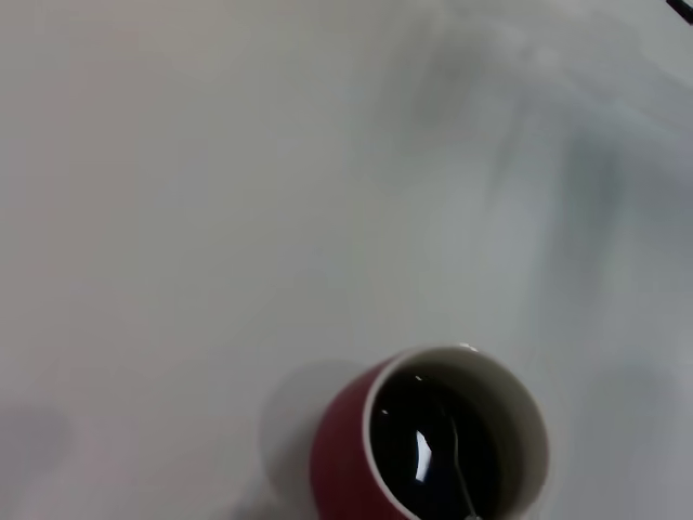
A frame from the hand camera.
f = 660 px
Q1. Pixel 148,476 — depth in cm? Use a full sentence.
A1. Seen from the camera, pixel 148,476 lies at a depth of 30.5 cm.

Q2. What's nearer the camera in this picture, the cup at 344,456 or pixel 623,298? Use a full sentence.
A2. Checking the cup at 344,456 against pixel 623,298, the one with less depth is the cup at 344,456.

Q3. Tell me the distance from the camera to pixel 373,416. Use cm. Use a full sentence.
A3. Looking through the camera, pixel 373,416 is about 32.9 cm away.

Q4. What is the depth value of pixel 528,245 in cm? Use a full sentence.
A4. The image puts pixel 528,245 at a depth of 42.3 cm.

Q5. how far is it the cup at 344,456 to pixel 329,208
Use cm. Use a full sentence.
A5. The distance separating the cup at 344,456 and pixel 329,208 is roughly 17.0 cm.

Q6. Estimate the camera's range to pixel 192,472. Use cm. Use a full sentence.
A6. Looking through the camera, pixel 192,472 is about 31.0 cm away.

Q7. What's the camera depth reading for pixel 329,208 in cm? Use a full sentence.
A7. From the viewpoint of this photo, pixel 329,208 is 39.8 cm away.

